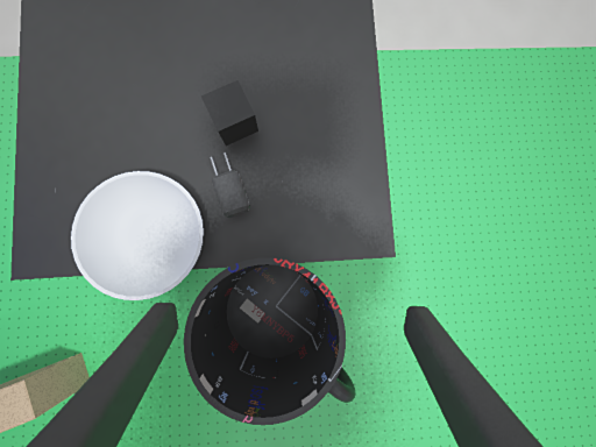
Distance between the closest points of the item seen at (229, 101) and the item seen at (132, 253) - 2.1 in
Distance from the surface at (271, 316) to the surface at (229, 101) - 7.4 in
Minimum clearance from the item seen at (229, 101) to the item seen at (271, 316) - 4.5 in
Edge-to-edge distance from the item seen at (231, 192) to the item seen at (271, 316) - 1.8 in
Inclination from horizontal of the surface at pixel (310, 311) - 0 deg
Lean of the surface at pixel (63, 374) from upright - 0 deg
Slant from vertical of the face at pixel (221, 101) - 90 deg
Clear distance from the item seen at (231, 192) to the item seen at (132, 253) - 0.8 in
